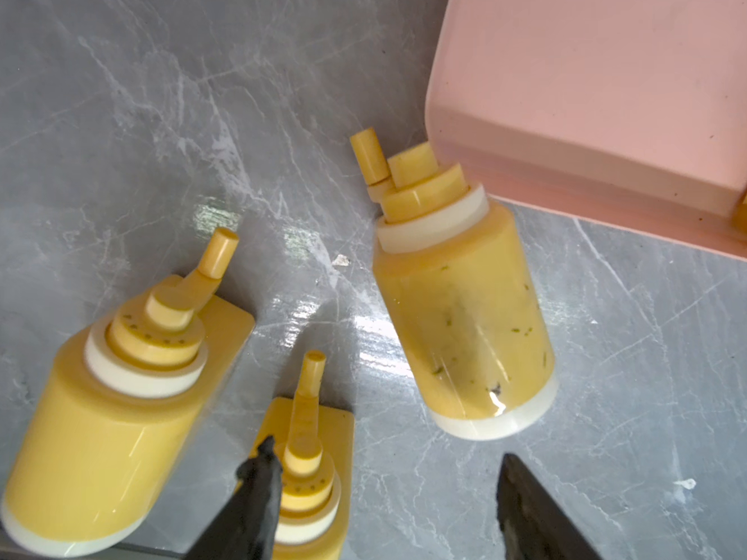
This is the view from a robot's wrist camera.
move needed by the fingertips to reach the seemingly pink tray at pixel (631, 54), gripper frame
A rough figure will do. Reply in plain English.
Roughly 10 centimetres to the right, 9 centimetres up and 12 centimetres forward.
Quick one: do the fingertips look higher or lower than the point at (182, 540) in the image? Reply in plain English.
The fingertips are higher in the image.
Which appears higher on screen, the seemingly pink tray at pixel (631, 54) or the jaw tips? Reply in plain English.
In the image, the seemingly pink tray at pixel (631, 54) appears higher than the jaw tips.
